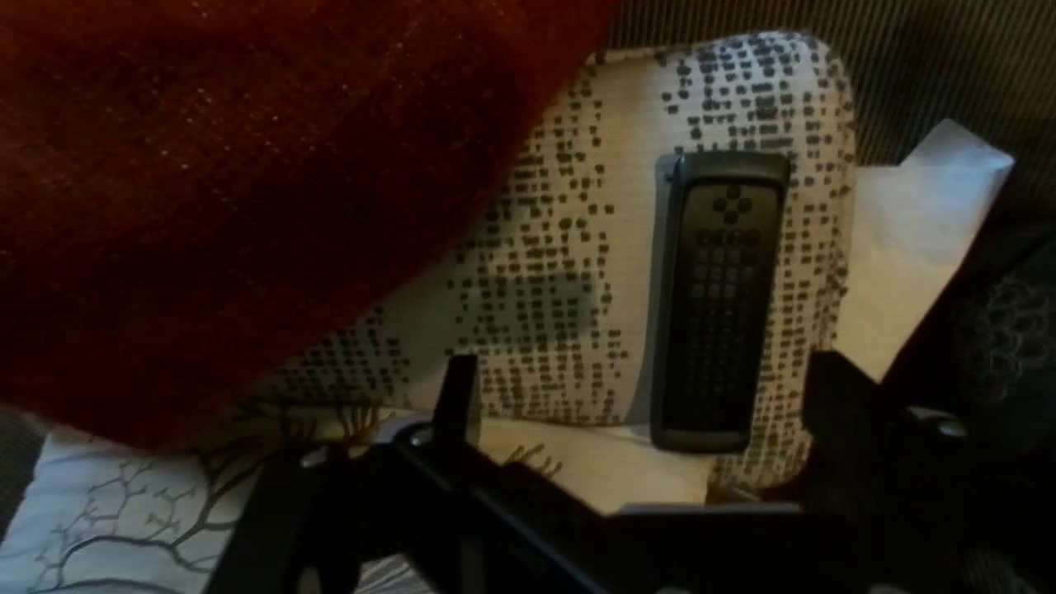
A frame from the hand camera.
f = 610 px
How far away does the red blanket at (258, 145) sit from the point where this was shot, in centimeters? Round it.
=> 23 centimeters
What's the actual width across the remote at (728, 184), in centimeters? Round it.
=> 5 centimeters
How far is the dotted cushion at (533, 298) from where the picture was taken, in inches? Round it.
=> 13 inches
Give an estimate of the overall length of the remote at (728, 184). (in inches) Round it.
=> 6 inches
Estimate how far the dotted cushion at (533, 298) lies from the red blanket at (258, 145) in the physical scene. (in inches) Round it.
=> 6 inches
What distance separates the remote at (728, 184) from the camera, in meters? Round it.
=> 0.28 meters
